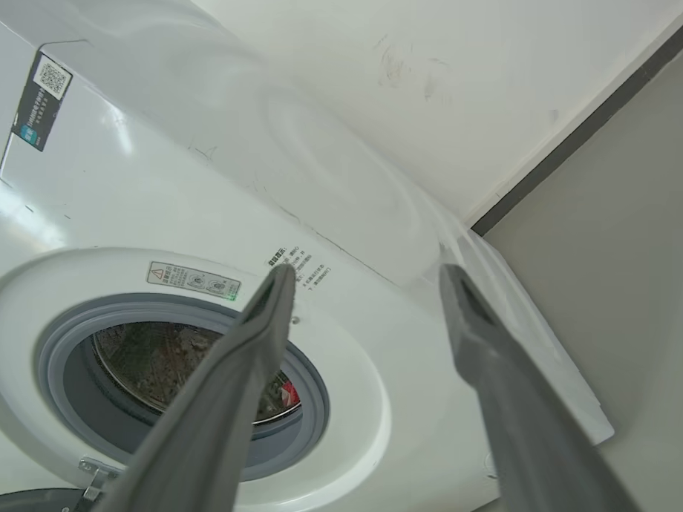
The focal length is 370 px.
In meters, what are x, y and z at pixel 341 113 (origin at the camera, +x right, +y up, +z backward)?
(0.000, 0.328, -0.838)

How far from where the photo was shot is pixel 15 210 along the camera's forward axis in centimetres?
30.1

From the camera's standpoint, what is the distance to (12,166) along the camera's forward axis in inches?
11.09

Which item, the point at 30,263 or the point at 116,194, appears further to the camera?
the point at 30,263

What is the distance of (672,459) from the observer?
0.404 metres

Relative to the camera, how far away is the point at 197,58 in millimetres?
424

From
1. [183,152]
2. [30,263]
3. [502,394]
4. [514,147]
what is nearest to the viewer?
[502,394]

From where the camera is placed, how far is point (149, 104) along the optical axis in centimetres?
27.6

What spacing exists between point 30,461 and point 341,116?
814 millimetres

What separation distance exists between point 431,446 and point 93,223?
441 millimetres

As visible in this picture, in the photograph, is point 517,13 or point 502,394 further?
point 517,13

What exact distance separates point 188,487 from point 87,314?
1.288 feet

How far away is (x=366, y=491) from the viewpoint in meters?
0.516

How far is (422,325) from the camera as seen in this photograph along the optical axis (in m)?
0.350

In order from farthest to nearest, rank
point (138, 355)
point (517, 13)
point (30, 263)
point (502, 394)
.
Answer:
point (517, 13)
point (138, 355)
point (30, 263)
point (502, 394)

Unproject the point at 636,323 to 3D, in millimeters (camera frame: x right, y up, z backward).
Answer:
(454, -104, -528)

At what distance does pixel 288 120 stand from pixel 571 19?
2.171 feet

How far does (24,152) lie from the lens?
0.275 meters

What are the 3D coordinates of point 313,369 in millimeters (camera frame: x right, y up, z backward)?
(-31, -128, -416)

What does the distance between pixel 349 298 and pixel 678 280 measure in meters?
0.526

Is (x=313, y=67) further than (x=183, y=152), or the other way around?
(x=313, y=67)

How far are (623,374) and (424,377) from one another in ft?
1.152

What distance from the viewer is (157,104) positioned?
28.3cm
